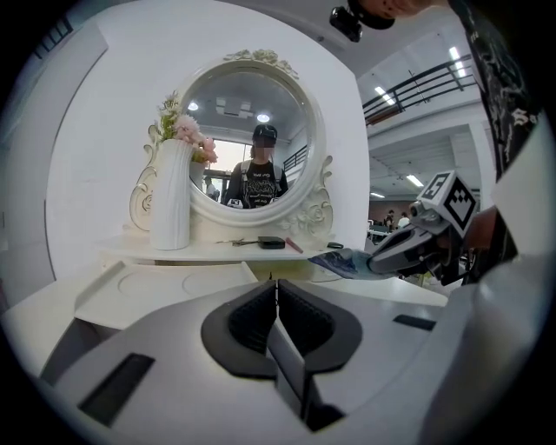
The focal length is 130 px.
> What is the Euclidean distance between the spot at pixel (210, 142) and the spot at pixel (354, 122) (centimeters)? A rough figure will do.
roughly 71cm
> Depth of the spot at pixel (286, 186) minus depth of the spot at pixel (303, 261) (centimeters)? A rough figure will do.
roughly 8cm
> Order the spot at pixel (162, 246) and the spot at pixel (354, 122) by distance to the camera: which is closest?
the spot at pixel (162, 246)
